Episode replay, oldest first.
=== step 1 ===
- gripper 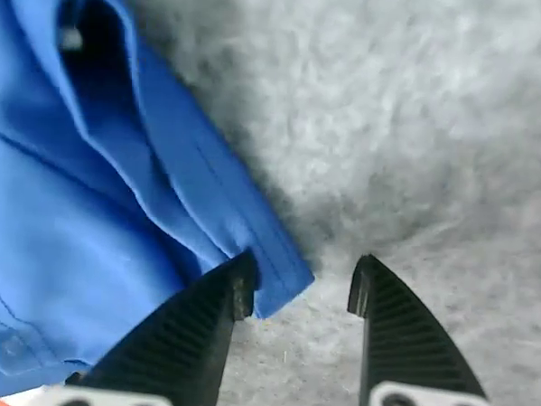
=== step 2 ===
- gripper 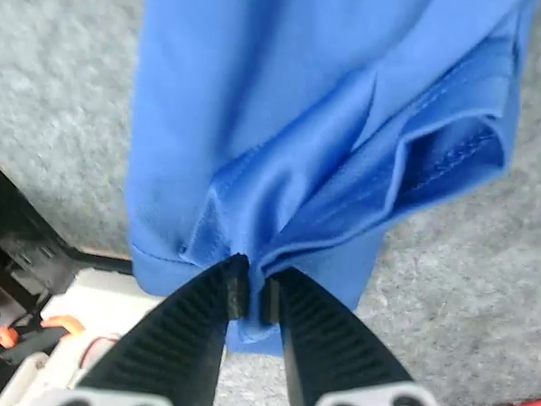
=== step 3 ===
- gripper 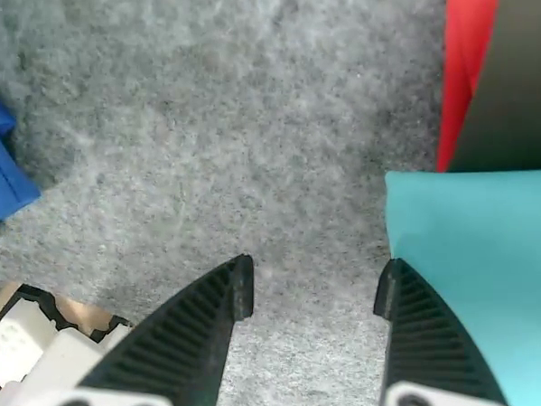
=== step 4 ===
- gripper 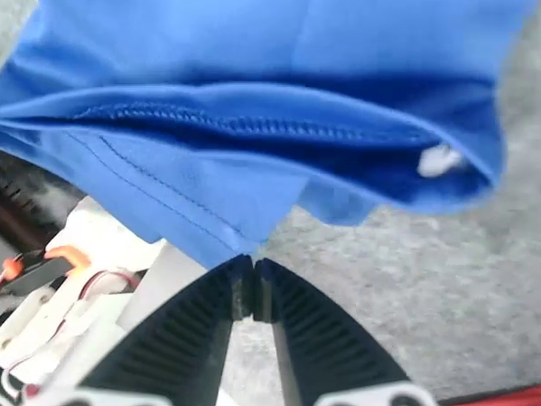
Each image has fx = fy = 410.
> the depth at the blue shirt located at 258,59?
roughly 13.7 centimetres
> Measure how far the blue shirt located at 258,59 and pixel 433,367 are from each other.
roughly 20.3 centimetres
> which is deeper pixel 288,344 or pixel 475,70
pixel 475,70
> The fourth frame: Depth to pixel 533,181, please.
roughly 15.0 centimetres
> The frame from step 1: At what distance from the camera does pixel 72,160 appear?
roughly 11.4 centimetres
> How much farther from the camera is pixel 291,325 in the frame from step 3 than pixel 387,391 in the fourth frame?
13.2 centimetres
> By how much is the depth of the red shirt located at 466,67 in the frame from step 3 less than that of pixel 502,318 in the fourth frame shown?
7.7 centimetres
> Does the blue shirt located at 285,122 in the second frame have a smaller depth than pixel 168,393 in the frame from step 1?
no
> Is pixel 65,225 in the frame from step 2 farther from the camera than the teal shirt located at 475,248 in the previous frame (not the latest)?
yes
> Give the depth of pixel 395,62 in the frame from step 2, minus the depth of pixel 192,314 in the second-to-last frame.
3.0 centimetres
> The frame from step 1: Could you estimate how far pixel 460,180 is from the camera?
roughly 9.9 centimetres
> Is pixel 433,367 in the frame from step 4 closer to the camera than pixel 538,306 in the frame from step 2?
no
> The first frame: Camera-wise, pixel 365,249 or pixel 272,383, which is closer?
pixel 365,249
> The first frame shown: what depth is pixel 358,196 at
roughly 11.0 centimetres
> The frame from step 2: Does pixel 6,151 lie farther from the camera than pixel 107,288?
no
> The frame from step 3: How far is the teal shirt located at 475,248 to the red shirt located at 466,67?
roughly 5.4 centimetres
